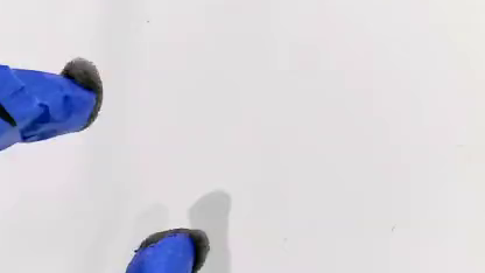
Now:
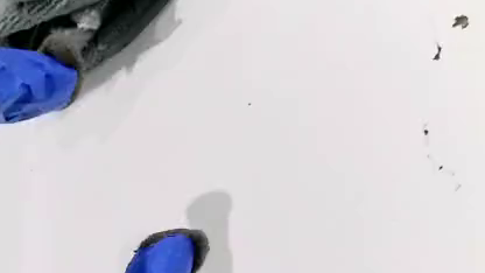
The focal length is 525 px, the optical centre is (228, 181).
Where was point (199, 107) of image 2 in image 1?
out of view
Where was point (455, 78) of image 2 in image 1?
out of view
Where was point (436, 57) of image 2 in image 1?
out of view
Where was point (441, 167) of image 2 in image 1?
out of view
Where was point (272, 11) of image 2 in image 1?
out of view
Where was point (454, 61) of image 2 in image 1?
out of view
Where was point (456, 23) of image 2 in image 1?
out of view
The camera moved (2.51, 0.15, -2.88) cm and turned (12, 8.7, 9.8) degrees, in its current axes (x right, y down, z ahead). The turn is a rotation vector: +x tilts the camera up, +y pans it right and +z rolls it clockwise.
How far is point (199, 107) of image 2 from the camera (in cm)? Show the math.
In image 1: out of view, so can't triangulate
Depth ≈ 18.4 cm
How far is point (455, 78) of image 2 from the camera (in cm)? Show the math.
In image 1: out of view, so can't triangulate
Depth ≈ 12.7 cm
